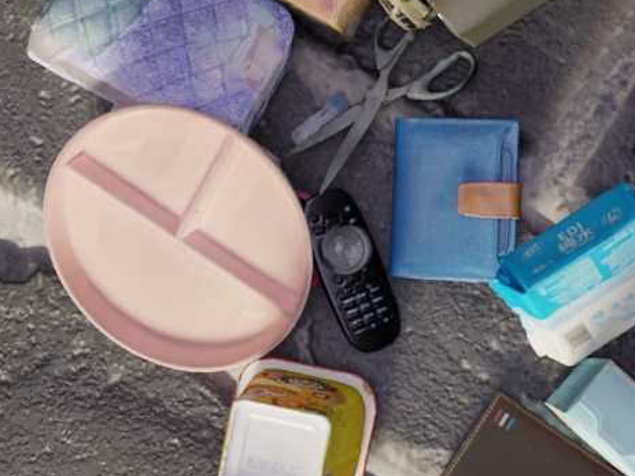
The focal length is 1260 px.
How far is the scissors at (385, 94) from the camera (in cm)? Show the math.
Edge pixels: (317, 192), (468, 51)
True span across the view ≈ 16.8 cm
Span in the image = √((468 - 317)² + (192 - 51)²) = 207 px
Depth = focal length × true span / span in the image = 1260 × 16.8 / 207 = 102.3 cm
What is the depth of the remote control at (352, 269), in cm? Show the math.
Edge pixels: (316, 193), (382, 350)
True span across the view ≈ 13.7 cm
Span in the image = √((382 - 316)² + (350 - 193)²) = 170 px
Depth = focal length × true span / span in the image = 1260 × 13.7 / 170 = 101.5 cm
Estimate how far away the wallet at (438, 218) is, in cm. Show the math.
Edge pixels: (453, 118), (453, 281)
True span across the view ≈ 13.1 cm
Span in the image = 281 - 118 = 163 px
Depth = focal length × true span / span in the image = 1260 × 13.1 / 163 = 101.3 cm
